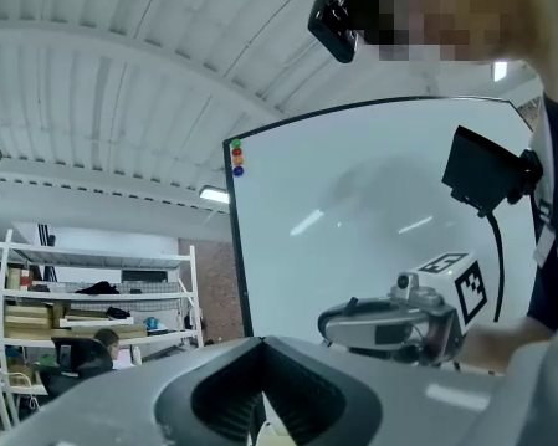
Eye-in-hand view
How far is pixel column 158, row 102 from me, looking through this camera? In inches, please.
47.2 in

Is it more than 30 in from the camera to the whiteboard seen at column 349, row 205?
No

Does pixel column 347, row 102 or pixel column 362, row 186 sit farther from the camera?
Pixel column 347, row 102

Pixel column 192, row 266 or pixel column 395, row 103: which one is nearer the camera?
Pixel column 395, row 103

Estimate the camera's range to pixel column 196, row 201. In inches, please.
94.6 in

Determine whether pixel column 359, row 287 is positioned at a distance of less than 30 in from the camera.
Yes

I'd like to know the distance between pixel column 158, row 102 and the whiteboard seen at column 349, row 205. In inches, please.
65.3 in

